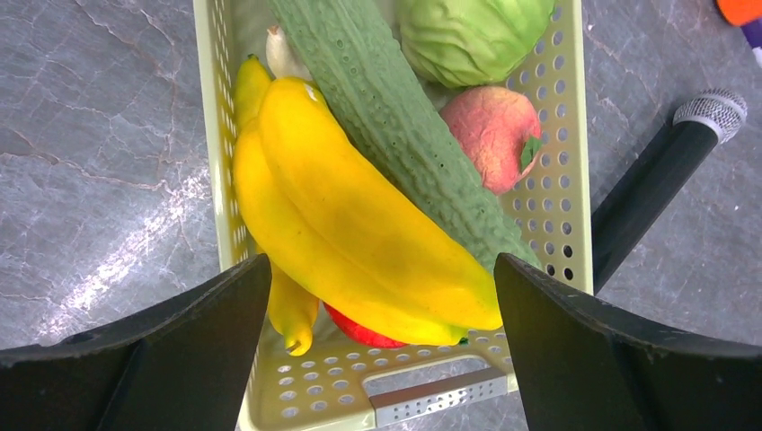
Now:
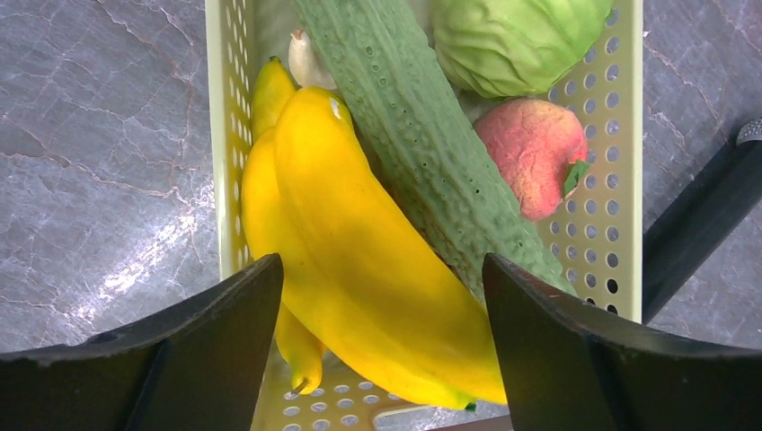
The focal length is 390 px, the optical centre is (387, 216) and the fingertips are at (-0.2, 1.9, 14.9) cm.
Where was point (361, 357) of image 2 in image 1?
[361, 307]
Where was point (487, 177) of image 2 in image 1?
[450, 153]
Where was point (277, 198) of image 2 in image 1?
[268, 177]
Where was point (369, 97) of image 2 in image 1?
[342, 85]
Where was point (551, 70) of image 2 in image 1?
[505, 61]
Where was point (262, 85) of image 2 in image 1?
[243, 82]
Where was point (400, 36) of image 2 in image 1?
[366, 30]
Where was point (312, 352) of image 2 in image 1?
[302, 319]
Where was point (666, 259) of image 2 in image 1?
[614, 230]
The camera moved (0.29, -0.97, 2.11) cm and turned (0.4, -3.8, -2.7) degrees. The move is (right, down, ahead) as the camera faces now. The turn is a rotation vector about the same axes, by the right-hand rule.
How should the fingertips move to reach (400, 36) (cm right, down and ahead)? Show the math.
Match in image 1: (366, 30)
Lens distortion: small
Without the rotation = (366, 30) rotated by (-0.4, 3.8, 2.7) degrees = (401, 33)
Disparity in y = 33 - 36 = -3 px, too small to triangulate
Estimated depth ≈ 15.7 cm
Right of the camera = (x - centre x) × depth / focal length = (400 - 387) × 15.7 / 390 = 0.5 cm
Down from the camera = (y - centre y) × depth / focal length = (36 - 216) × 15.7 / 390 = -7.2 cm
From the fingertips = (right, down, depth) - fingertips = (0.5, -7.2, 15.7) - (-0.2, 1.9, 14.9) = (0.7, -9.1, 0.8) cm
Between the fingers? no
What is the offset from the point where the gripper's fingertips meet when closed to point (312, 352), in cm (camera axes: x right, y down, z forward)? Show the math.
Match in image 1: (302, 319)
Lens distortion: small
Without the rotation = (302, 319) rotated by (-0.4, 3.8, 2.7) degrees = (324, 317)
Disparity in y = 317 - 352 = -35 px
Pixels from centre = 317 - 216 = 101 px
Depth = (focal length × move down - pixels from centre × move ahead) / disparity = (390 × (-0.97) - 101 × 2.11) / (-35) = (-378.3 - 213.11) / (-35) = -591.41 / (-35) = 16.9 cm
Right of the camera = (x - centre x) × depth / focal length = (312 - 387) × 16.9 / 390 = -3.2 cm
Down from the camera = (y - centre y) × depth / focal length = (352 - 216) × 16.9 / 390 = 5.9 cm
From the fingertips = (right, down, depth) - fingertips = (-3.2, 5.9, 16.9) - (-0.2, 1.9, 14.9) = (-3.0, 4.0, 2.0) cm
Between the fingers? no
